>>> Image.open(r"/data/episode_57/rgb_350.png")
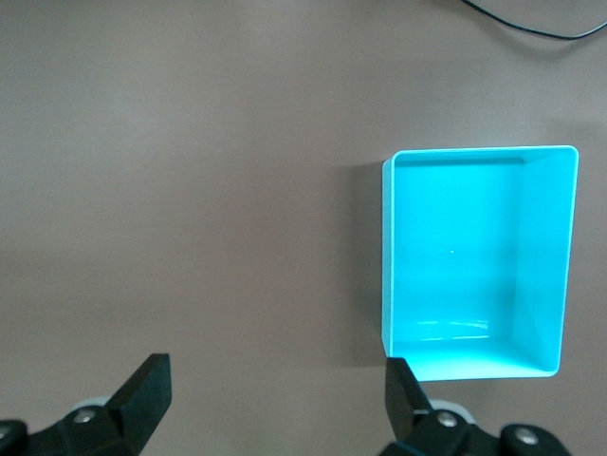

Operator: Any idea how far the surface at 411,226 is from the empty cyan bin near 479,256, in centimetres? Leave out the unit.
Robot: 12.3
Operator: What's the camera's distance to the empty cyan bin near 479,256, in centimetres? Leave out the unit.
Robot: 58.8
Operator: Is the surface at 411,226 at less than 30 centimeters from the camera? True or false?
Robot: False
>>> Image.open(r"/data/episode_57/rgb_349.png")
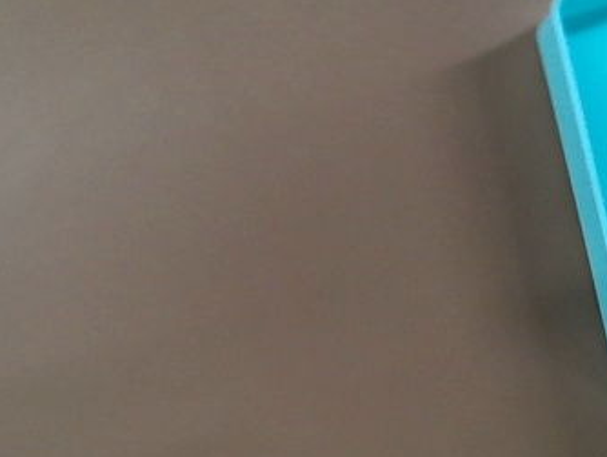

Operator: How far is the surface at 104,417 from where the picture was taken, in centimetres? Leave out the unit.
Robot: 56.8
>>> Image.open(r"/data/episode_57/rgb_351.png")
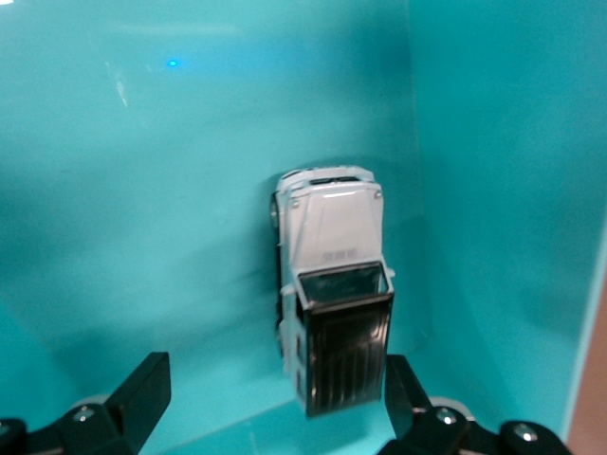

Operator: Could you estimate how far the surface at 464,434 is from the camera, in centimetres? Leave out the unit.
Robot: 9.8
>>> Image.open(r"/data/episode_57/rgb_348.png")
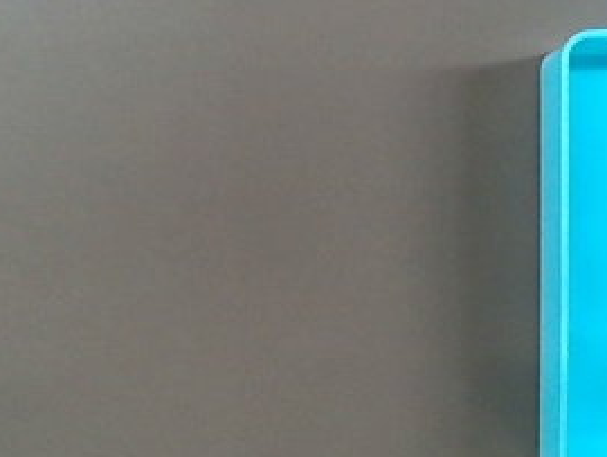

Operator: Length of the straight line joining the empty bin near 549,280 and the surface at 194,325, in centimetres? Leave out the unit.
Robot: 23.9
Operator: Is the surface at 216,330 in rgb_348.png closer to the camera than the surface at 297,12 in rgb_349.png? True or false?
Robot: False
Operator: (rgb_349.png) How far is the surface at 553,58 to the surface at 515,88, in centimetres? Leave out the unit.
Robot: 5.8
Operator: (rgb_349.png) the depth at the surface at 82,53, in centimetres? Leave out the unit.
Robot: 52.0
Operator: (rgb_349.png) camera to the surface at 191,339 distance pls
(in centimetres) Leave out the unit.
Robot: 54.7
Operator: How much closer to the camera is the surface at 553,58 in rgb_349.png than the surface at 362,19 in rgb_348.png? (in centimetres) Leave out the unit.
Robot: 13.0
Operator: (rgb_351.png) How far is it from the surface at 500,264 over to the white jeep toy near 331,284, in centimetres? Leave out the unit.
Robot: 7.8
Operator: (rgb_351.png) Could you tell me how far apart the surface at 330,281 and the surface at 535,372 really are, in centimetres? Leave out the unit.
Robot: 10.5
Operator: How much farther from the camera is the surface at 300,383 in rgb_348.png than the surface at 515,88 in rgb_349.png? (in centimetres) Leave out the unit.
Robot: 12.0
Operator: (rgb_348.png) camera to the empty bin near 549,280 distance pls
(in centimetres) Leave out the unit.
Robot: 54.8
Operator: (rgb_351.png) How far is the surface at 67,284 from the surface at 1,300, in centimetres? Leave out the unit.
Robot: 2.8
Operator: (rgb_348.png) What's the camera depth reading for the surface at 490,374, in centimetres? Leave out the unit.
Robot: 59.4
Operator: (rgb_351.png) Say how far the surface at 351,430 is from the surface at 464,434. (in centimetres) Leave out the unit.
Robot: 15.8
